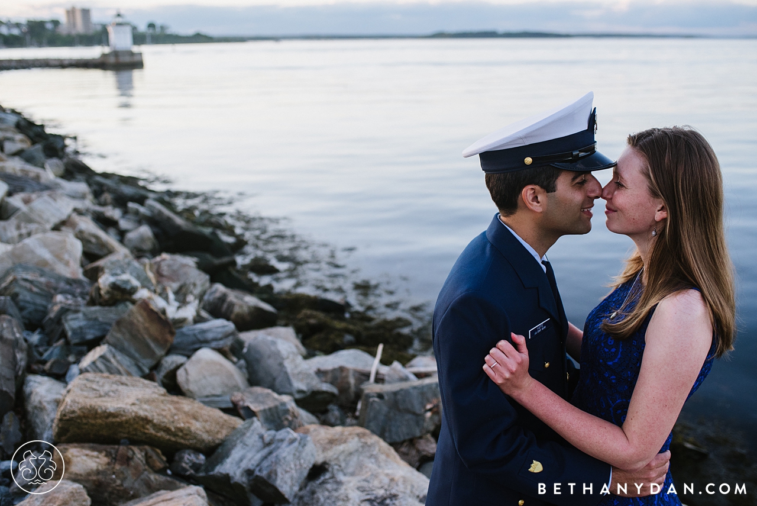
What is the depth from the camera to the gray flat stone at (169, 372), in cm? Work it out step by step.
Opposite edges: (181, 354), (167, 390)
Actual span parallel to the image plane: about 30.6 cm
Span in pixels = sqrt((181 - 167)^2 + (390 - 354)^2) = 39 px
Focal length: about 620 px
Depth = focal length * actual span / span in pixels = 620 * 30.6 / 39 = 486.5 cm
